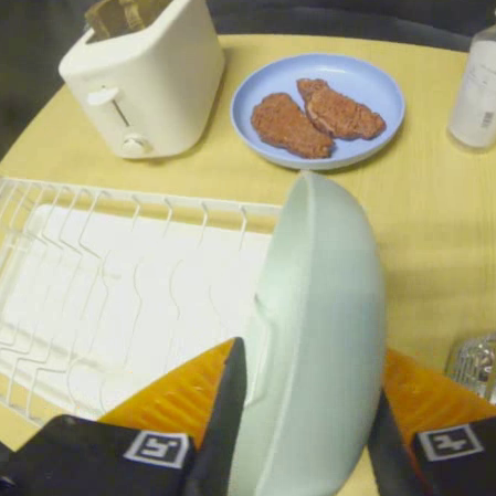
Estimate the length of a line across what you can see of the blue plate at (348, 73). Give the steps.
True size ≈ 19.7 cm
Edges: (231, 111), (404, 111)
Apparent size = 404 - 231 = 173 px
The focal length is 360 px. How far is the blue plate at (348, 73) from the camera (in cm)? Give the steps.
Depth = focal length × true size / apparent size = 360 × 19.7 / 173 = 41.0 cm
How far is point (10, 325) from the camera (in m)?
0.279
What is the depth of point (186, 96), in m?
0.355
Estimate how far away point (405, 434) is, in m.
0.070
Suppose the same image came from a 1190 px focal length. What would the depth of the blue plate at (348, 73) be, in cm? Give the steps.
Depth = focal length × true size / apparent size = 1190 × 19.7 / 173 = 135.5 cm
